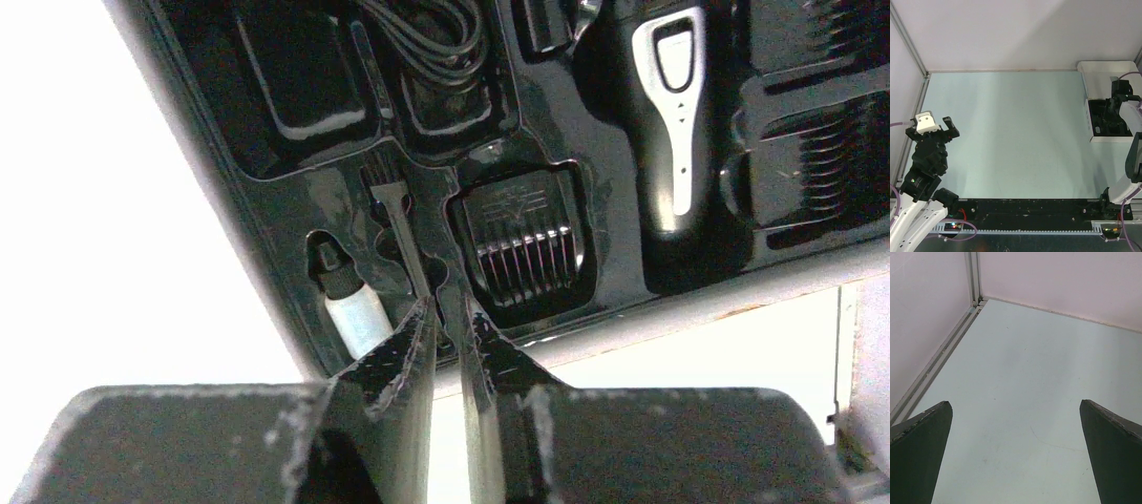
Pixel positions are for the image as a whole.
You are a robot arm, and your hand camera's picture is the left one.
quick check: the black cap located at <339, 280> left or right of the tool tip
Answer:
left
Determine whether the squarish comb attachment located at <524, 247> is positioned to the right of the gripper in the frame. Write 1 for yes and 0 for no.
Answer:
1
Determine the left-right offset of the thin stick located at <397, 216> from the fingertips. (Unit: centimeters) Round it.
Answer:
2 centimeters left
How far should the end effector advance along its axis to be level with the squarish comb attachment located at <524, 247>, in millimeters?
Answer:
37 millimeters
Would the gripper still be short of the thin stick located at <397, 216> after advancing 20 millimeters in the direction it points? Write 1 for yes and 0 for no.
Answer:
1
